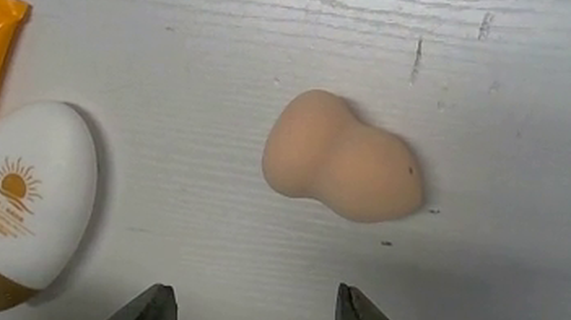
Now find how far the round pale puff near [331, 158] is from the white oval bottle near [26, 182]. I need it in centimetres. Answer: approximately 13.1 centimeters
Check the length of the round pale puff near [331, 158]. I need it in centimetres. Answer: approximately 5.4 centimeters
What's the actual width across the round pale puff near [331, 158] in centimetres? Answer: approximately 3.1 centimeters
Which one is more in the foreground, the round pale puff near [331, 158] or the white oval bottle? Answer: the round pale puff
